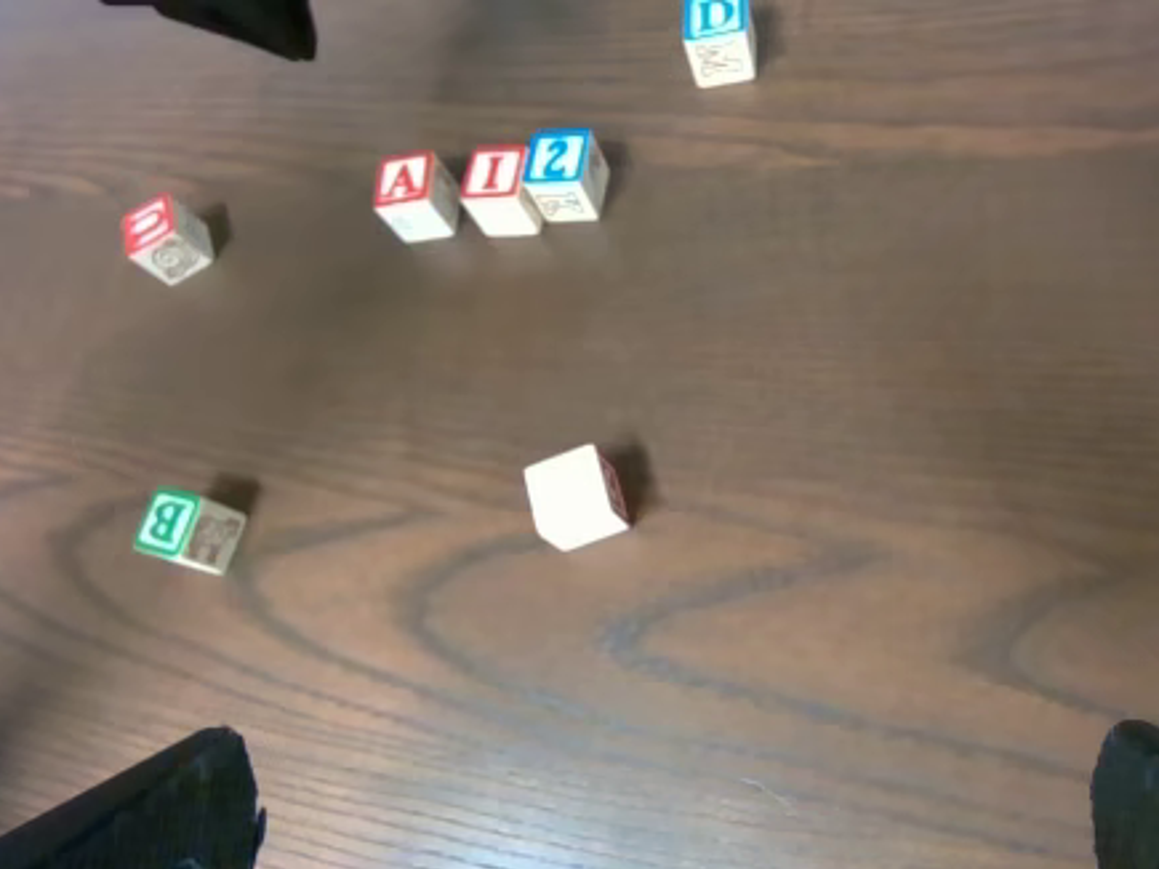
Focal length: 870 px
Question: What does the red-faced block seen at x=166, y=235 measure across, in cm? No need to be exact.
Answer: 4

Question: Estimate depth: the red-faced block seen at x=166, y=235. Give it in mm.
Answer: 453

